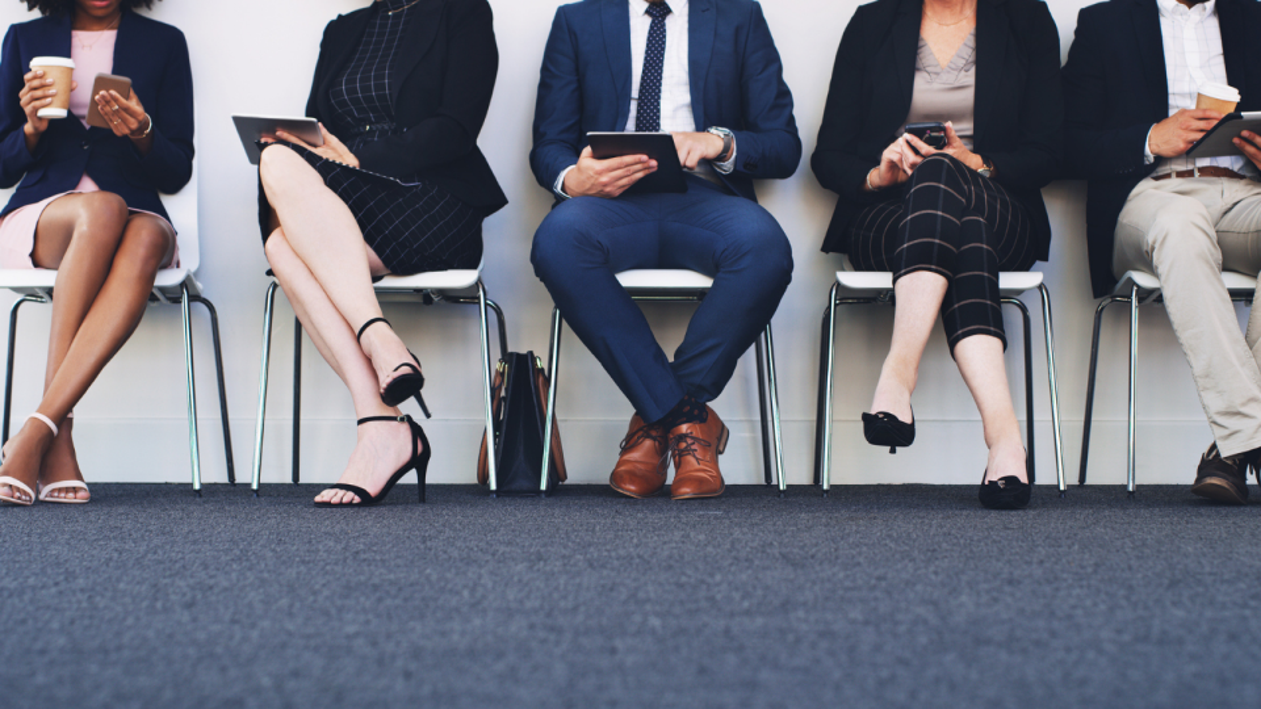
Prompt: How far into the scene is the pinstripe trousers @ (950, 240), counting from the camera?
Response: About 6.7 ft.

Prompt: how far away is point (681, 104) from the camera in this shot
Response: About 8.5 ft.

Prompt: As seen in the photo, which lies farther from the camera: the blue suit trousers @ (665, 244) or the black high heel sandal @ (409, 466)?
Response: The blue suit trousers.

